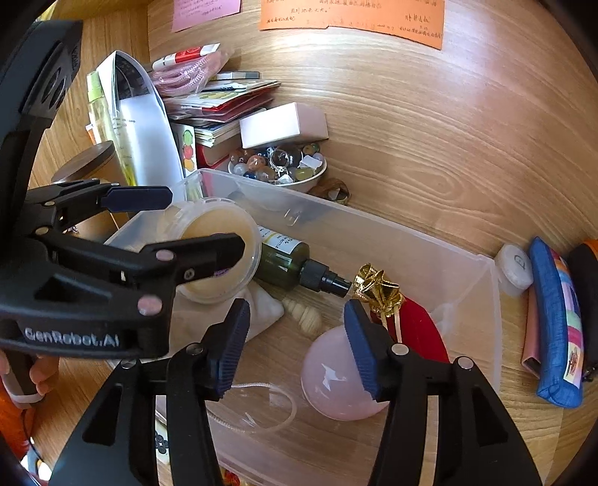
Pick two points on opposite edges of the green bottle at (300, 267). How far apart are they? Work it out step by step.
Real size ≈ 3.4 cm
Edges: (293, 287), (308, 246)
Size in the image = √((308 − 293)² + (287 − 246)²) = 44 px
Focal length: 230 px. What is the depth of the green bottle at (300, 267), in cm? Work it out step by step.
Distance = focal length × real size ÷ size in the image = 230 × 3.4 ÷ 44 = 17.8 cm
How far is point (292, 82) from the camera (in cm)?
22.6
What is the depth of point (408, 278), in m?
0.16
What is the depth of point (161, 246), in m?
0.08
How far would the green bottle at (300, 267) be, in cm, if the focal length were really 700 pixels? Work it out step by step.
Distance = focal length × real size ÷ size in the image = 700 × 3.4 ÷ 44 = 54.1 cm
